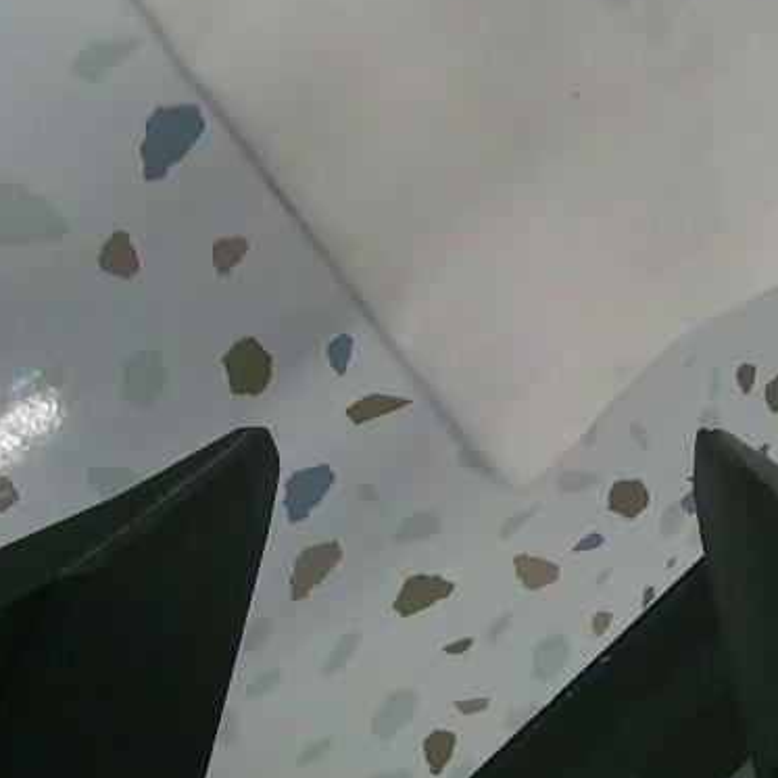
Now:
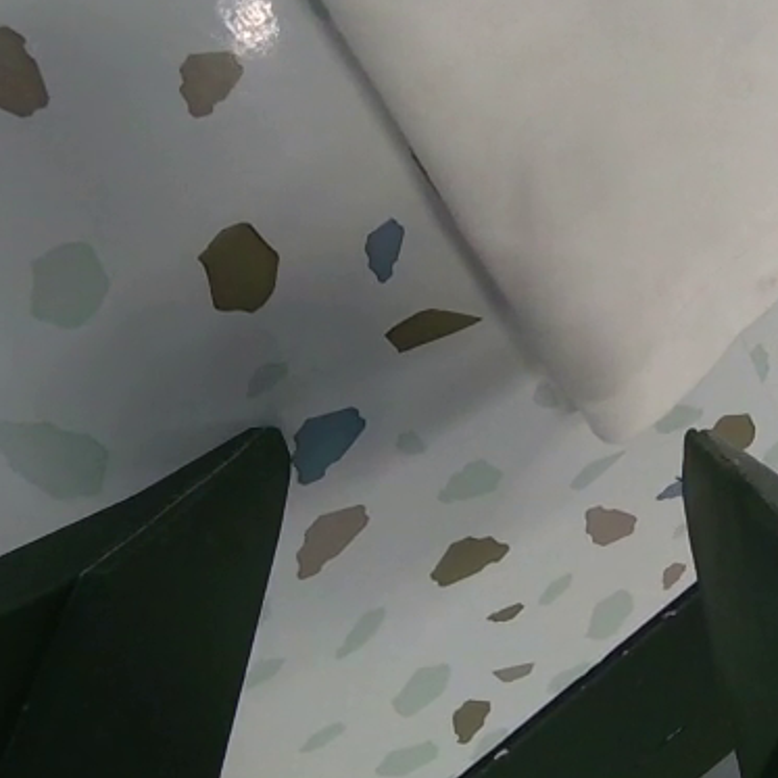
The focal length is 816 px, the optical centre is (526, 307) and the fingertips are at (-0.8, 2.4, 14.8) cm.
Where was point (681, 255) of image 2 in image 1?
[549, 350]
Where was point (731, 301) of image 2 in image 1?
[594, 383]
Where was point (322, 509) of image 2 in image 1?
[307, 543]
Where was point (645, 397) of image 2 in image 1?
[535, 453]
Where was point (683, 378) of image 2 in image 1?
[564, 440]
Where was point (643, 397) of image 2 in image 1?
[534, 453]
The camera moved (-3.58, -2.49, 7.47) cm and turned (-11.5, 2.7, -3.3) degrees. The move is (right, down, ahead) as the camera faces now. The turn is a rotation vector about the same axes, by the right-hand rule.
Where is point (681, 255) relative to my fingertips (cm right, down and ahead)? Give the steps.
Match in image 1: (549, 350)
Lens distortion: small
Without the rotation = (549, 350) rotated by (11.5, -2.7, 3.3) degrees = (513, 186)
Shift in x = 513 - 681 = -168 px
Pixels from centre = 513 - 526 = -13 px
Depth = (focal length * move right - pixels from centre * move ahead) / shift = (816 * (-3.58) - (-13) * 7.47) / (-168) = (-2921.28 - (-97.11)) / (-168) = -2824.17 / (-168) = 16.8 cm
Right of the camera = (x - centre x) * depth / focal length = (681 - 526) * 16.8 / 816 = 3.2 cm
Down from the camera = (y - centre y) * depth / focal length = (255 - 307) * 16.8 / 816 = -1.1 cm
Offset = (right, down, depth) - fingertips = (3.2, -1.1, 16.8) - (-0.8, 2.4, 14.8) = (4.0, -3.5, 2.0) cm
Between the fingers? no
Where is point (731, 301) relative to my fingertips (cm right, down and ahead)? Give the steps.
Match in image 1: (594, 383)
Lens distortion: small
Without the rotation = (594, 383) rotated by (11.5, -2.7, 3.3) degrees = (556, 221)
Shift in x = 556 - 731 = -175 px
Pixels from centre = 556 - 526 = 30 px
Depth = (focal length * move right - pixels from centre * move ahead) / shift = (816 * (-3.58) - 30 * 7.47) / (-175) = (-2921.28 - 224.1) / (-175) = -3145.38 / (-175) = 18.0 cm
Right of the camera = (x - centre x) * depth / focal length = (731 - 526) * 18.0 / 816 = 4.5 cm
Down from the camera = (y - centre y) * depth / focal length = (301 - 307) * 18.0 / 816 = -0.1 cm
Offset = (right, down, depth) - fingertips = (4.5, -0.1, 18.0) - (-0.8, 2.4, 14.8) = (5.3, -2.5, 3.2) cm
Between the fingers? no
